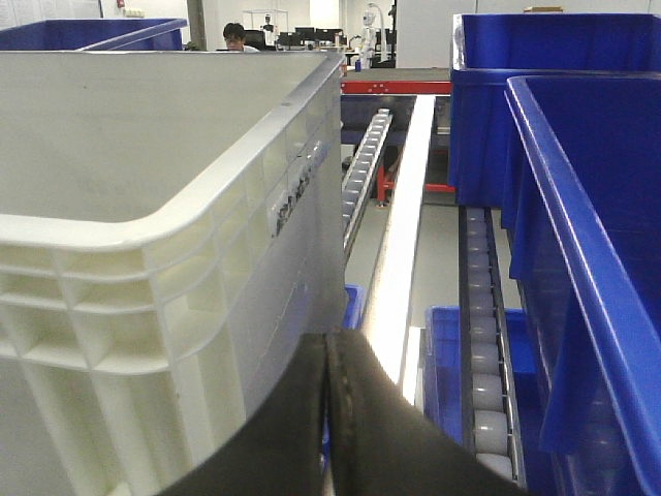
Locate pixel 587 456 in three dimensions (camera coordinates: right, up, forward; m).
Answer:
(0.131, -0.115, 0.265)

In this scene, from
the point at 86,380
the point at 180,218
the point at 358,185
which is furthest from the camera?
the point at 358,185

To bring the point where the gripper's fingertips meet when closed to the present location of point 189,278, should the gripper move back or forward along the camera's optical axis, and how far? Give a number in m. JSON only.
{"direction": "forward", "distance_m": 0.061}

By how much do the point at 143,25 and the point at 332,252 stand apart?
2.870 ft

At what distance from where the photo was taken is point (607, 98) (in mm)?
505

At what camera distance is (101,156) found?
45.3 centimetres

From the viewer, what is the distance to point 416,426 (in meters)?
0.078

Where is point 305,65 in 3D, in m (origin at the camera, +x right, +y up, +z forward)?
(-0.019, 0.121, 0.375)

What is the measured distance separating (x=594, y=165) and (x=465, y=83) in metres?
0.163

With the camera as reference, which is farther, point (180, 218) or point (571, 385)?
point (571, 385)

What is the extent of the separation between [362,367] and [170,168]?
1.251 feet

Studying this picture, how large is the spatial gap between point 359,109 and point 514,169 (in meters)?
0.600

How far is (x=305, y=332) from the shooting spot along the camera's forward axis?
0.333 meters

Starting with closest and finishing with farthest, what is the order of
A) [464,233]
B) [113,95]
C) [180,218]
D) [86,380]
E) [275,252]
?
[180,218] → [86,380] → [275,252] → [113,95] → [464,233]

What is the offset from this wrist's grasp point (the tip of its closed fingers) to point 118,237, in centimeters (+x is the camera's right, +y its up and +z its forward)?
(-6.7, 2.8, 4.1)

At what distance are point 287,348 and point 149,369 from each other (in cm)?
12.6

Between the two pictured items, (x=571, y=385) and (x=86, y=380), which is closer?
(x=86, y=380)

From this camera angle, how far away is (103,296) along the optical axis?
17.3cm

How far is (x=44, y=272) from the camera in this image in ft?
0.547

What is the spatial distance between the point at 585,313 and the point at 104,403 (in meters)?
0.190

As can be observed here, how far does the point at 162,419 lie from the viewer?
196 millimetres

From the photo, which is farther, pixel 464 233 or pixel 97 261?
pixel 464 233

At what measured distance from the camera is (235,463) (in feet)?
0.222

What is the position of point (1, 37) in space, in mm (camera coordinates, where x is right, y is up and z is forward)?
(-630, 370, 986)

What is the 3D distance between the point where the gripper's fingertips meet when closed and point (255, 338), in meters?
0.123

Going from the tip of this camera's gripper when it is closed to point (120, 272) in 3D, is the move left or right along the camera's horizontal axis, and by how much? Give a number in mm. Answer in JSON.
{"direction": "left", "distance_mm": 69}

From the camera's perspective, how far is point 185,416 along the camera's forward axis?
191mm
